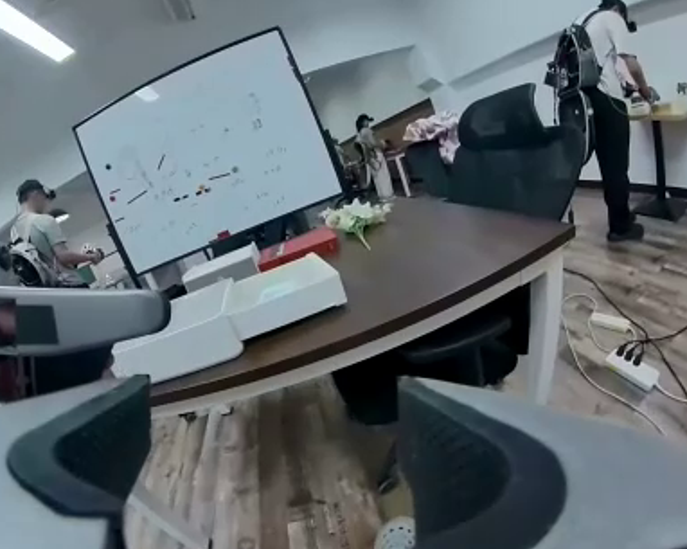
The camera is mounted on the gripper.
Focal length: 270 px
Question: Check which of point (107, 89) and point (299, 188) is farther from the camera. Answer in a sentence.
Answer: Point (107, 89) is further away.

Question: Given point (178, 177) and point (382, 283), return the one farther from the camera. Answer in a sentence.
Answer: Point (178, 177) is the farther one.

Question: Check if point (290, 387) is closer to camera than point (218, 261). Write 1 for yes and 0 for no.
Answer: 0

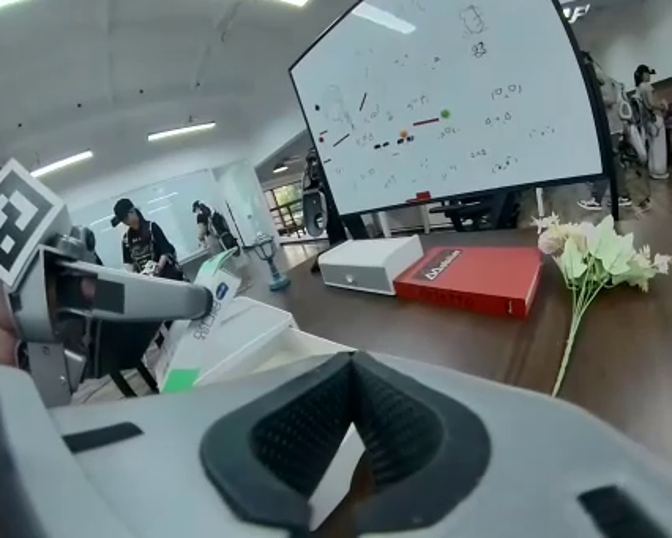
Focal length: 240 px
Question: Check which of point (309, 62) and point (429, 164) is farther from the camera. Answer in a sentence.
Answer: Point (309, 62) is further away.

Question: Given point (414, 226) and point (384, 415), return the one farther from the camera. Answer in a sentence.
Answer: Point (414, 226) is the farther one.

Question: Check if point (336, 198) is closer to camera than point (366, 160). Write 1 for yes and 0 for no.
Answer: 0

